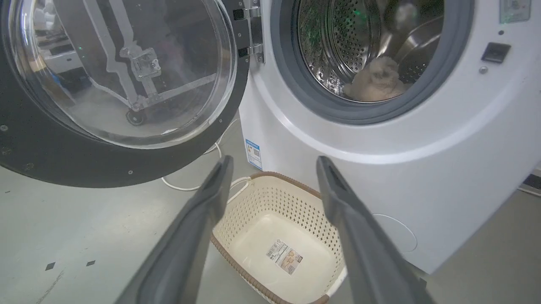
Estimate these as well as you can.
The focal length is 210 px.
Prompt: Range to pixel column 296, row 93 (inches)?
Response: 19.2 inches

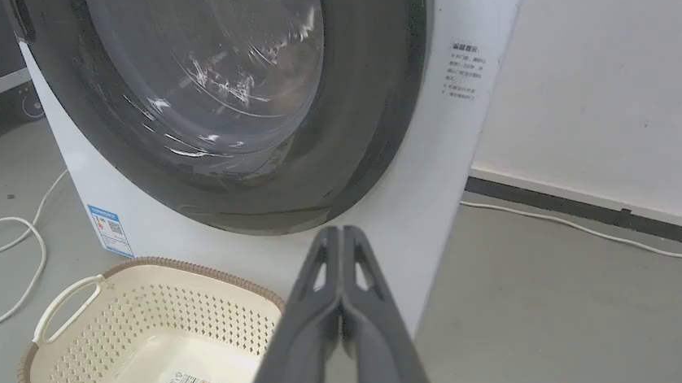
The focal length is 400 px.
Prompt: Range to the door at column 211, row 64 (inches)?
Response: 19.4 inches

